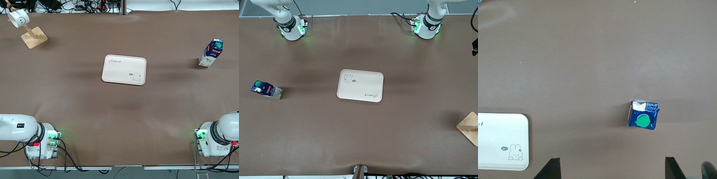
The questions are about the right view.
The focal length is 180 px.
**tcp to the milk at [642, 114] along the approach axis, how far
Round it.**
0.26 m in the pointing direction.

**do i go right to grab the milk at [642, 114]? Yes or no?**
yes

